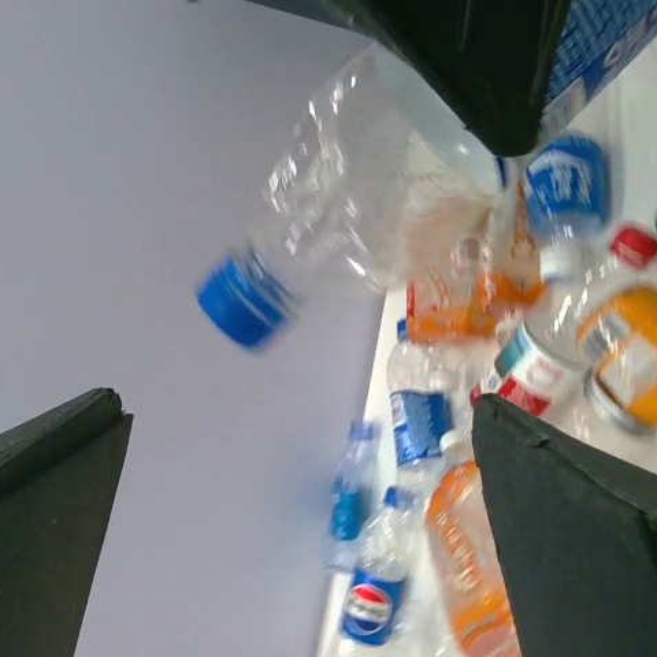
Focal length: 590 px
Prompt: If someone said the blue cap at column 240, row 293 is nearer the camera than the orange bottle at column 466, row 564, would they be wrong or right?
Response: Right

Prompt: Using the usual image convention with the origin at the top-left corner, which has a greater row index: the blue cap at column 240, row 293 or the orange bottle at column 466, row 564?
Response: The orange bottle

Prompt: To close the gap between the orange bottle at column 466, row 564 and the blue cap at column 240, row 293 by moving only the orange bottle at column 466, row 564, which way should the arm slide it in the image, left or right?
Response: Left

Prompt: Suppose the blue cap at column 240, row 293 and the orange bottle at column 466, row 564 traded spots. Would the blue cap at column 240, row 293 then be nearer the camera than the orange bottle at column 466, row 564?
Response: No

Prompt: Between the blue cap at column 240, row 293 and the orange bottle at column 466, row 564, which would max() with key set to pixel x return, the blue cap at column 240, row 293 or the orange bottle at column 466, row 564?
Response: The orange bottle

